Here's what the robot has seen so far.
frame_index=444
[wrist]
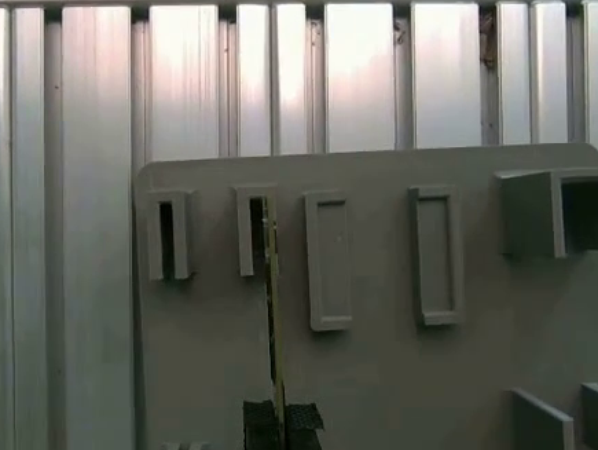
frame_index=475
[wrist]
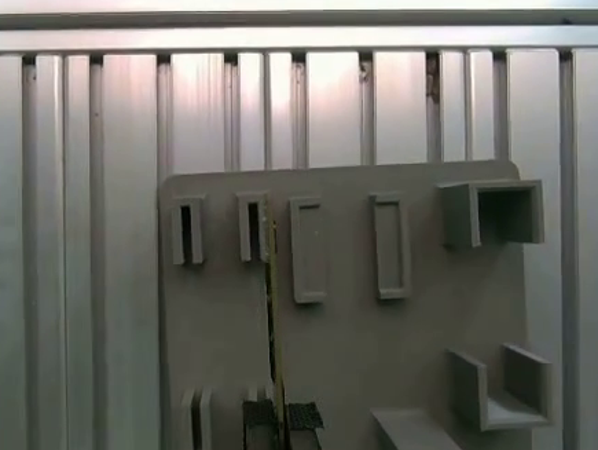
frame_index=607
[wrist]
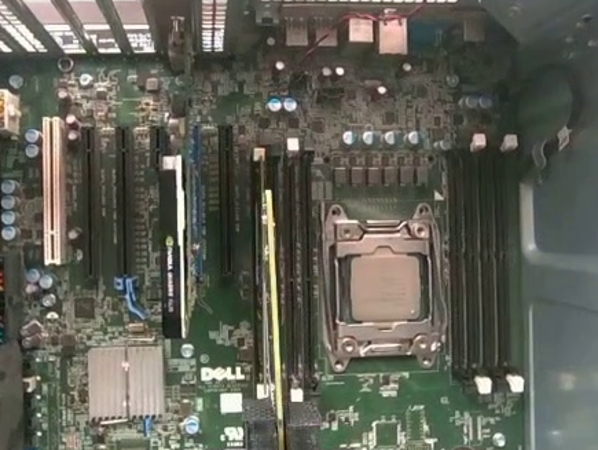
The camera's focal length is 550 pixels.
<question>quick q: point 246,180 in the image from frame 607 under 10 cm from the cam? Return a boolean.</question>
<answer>false</answer>
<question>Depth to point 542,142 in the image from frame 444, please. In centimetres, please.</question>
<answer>25.8</answer>
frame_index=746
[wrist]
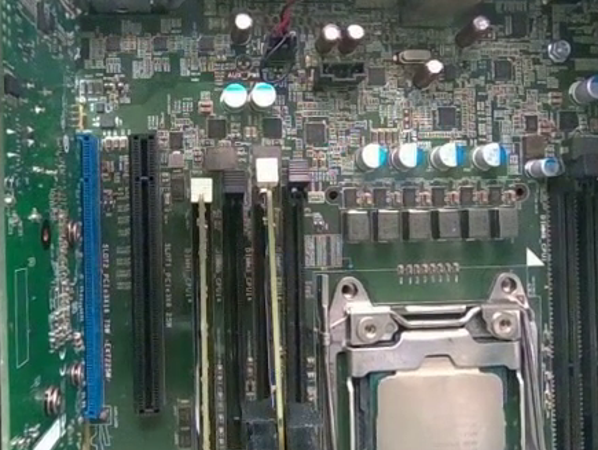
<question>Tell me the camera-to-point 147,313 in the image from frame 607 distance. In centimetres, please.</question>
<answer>32.3</answer>
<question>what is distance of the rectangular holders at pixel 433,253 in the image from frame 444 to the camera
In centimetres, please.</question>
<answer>23.7</answer>
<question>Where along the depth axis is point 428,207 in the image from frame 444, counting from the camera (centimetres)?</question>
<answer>23.6</answer>
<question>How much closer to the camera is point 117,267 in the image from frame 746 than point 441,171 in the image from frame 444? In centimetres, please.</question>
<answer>7.0</answer>
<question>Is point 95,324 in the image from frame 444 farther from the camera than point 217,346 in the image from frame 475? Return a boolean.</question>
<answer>false</answer>
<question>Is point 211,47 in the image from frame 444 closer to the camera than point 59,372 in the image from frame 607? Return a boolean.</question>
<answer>true</answer>
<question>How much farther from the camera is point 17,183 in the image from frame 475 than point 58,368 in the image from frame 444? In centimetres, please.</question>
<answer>6.7</answer>
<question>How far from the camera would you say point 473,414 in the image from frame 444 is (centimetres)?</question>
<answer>24.8</answer>
